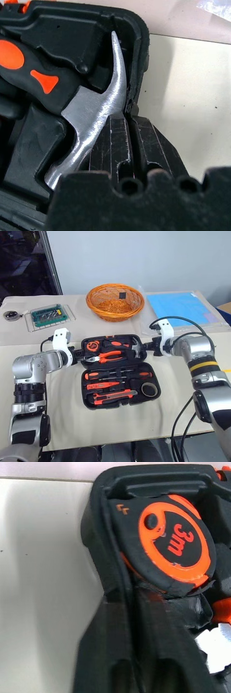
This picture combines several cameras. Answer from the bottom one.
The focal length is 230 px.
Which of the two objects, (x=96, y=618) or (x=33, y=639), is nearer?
(x=96, y=618)

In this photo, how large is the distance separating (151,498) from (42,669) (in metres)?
0.096

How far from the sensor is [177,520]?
0.112 m

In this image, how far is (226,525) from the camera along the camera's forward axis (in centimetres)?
13.2

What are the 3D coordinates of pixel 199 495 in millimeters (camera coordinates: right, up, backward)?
(51, 50, -140)

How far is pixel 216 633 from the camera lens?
0.352 feet

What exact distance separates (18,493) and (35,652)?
0.086m

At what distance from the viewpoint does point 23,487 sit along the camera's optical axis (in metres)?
0.127

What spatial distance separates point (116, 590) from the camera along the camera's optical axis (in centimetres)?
9.0

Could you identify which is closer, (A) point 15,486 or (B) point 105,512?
(B) point 105,512

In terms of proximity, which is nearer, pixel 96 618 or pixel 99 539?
pixel 96 618

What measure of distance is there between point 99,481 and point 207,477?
69 millimetres

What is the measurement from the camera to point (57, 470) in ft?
0.456

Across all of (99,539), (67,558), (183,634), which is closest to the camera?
(183,634)

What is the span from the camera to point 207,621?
10.9 cm

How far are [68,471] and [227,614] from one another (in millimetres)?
123

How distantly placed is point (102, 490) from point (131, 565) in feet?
0.130

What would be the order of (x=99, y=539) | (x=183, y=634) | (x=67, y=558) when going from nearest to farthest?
(x=183, y=634) → (x=99, y=539) → (x=67, y=558)

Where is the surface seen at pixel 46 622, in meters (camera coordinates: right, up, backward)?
(-0.033, -0.021, -0.106)

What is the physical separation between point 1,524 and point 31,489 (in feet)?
0.096

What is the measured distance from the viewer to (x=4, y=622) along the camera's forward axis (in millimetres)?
101

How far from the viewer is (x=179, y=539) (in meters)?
0.109

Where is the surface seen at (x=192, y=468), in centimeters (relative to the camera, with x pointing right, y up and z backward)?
(4.5, 6.4, -13.5)
